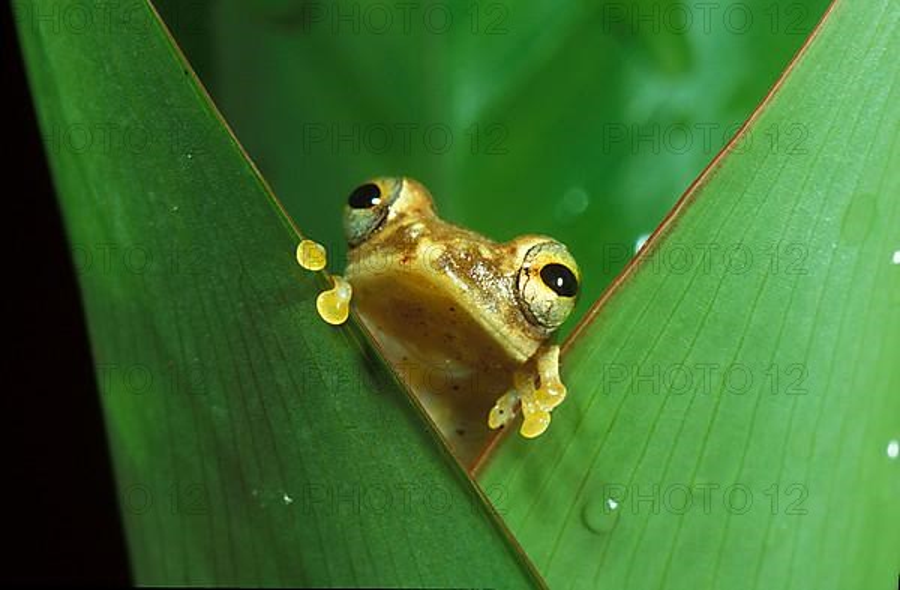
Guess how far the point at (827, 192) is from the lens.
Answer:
~61mm
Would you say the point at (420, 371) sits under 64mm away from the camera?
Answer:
no
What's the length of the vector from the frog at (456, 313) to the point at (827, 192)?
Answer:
~26mm
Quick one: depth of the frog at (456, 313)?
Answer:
~82mm
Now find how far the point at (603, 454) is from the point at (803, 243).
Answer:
~11mm
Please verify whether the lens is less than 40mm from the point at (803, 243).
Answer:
no
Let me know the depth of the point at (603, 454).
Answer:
~62mm
